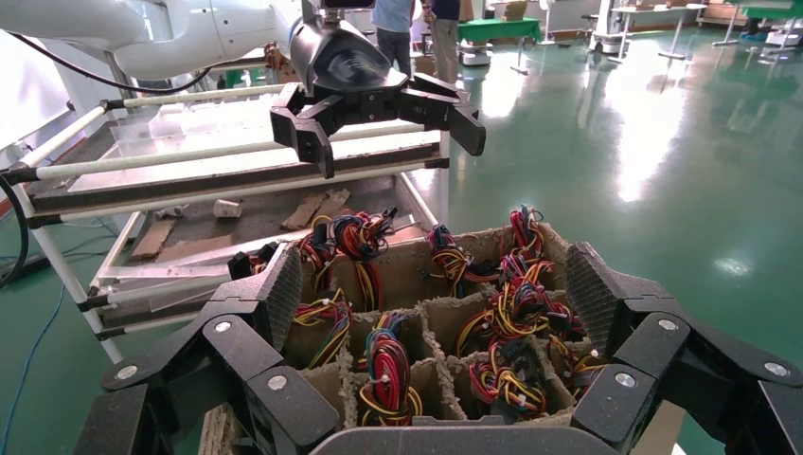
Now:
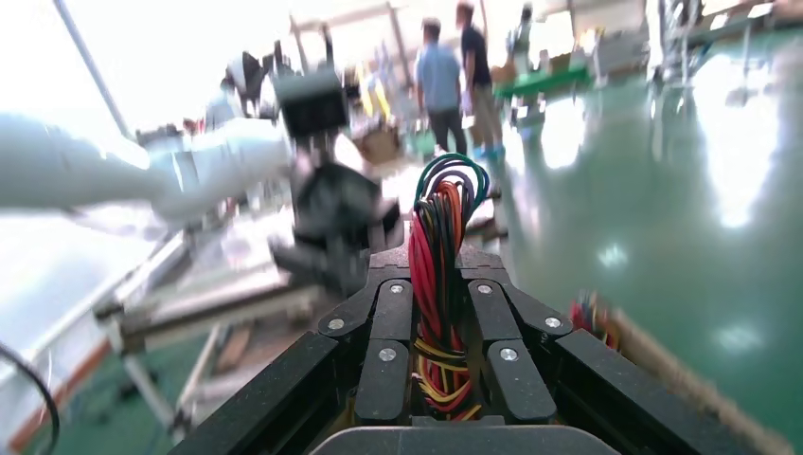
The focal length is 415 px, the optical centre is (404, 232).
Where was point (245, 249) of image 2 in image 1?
[178, 135]
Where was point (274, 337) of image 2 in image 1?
[195, 236]
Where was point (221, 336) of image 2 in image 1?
[136, 224]
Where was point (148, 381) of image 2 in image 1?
[57, 254]
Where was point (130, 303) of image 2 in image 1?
[43, 167]
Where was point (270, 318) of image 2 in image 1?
[195, 213]
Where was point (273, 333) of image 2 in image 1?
[195, 231]
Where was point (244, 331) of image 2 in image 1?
[163, 222]
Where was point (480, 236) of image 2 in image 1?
[423, 163]
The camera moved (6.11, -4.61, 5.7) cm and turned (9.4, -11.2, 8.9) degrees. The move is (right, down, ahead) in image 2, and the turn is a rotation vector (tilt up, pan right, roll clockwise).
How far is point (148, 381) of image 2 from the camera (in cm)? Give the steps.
In image 1: (57, 254)
Lens distortion: small
Corrected for the turn = (57, 254) rotated by (-9.4, 11.2, -8.9) degrees = (180, 359)
Disparity in x = 180 - 148 = 32 px
Pixels from centre = 180 - 404 = -224 px
Depth = (focal length * move right - pixels from centre * move ahead) / disparity = (415 * 6.11 - (-224) * 5.7) / 32 = (2535.65 - (-1276.8)) / 32 = 3812.45 / 32 = 119.1 cm
